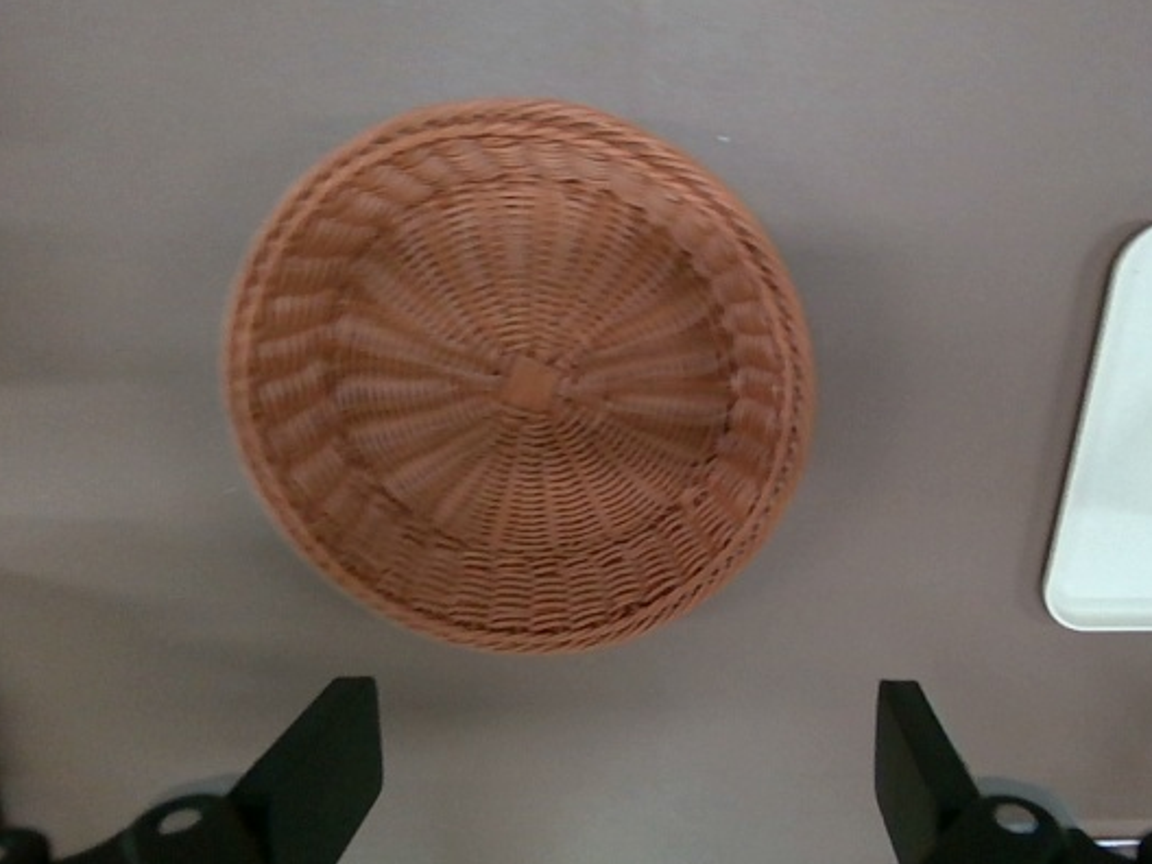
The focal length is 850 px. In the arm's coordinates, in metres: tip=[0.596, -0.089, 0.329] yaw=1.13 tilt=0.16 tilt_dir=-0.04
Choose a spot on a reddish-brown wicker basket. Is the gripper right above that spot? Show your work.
Reddish-brown wicker basket: pixel (518, 378)
Spot straight below the gripper: (634, 340)
Offset right in the picture ≈ -0.064 m
Offset up in the picture ≈ -0.020 m
Picture right, in the arm's axes = (cos(yaw), sin(yaw)) = (cos(1.13), sin(1.13)) = (0.427, 0.904)
Picture up, in the arm's axes = (-sin(yaw), cos(yaw)) = (-0.904, 0.427)
Move = offset right × picture right + offset up × picture up = -0.064 × (0.427, 0.904) + (-0.020) × (-0.904, 0.427) = (-0.009, -0.066) m
Target = tip + move = (0.596, -0.089) + (-0.009, -0.066) = (0.587, -0.155) m
Distance to move = √((-0.009)² + (-0.066)²) = 0.067 m
Lined up (within 0.02 m)? 0.067 ≥ 0.02, so no
